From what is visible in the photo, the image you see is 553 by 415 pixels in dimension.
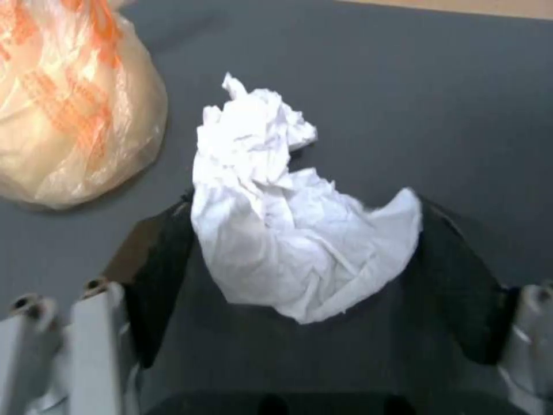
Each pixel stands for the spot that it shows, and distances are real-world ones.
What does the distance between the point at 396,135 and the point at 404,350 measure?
80 millimetres

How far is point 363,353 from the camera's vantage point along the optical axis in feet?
0.315

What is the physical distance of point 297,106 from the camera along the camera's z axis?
152mm

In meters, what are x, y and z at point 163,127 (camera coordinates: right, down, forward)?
(-0.059, -0.030, 0.143)

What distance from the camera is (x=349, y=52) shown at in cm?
17.2

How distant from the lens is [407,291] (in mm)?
106

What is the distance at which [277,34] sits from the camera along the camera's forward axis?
0.597ft

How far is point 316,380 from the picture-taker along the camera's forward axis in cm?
9.3

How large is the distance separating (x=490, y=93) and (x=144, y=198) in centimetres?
18.5

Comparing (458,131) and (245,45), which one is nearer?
(458,131)

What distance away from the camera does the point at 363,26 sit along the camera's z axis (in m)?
0.185

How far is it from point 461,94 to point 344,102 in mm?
65

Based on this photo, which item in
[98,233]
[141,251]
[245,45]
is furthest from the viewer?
[245,45]

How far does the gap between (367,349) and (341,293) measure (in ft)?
0.053

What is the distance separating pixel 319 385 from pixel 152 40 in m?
0.181

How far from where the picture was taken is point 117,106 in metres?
0.117

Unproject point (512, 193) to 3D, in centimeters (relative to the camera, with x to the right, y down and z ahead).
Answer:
(10.6, -0.4, 12.5)

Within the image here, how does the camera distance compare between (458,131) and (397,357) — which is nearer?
(397,357)

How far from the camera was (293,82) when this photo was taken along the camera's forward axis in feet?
0.527

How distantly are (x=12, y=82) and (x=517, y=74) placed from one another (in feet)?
0.789

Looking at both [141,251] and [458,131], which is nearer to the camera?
[141,251]

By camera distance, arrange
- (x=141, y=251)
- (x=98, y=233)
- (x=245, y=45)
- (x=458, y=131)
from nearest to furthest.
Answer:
(x=141, y=251)
(x=98, y=233)
(x=458, y=131)
(x=245, y=45)

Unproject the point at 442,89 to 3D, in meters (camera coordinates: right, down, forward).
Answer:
(0.092, -0.049, 0.157)
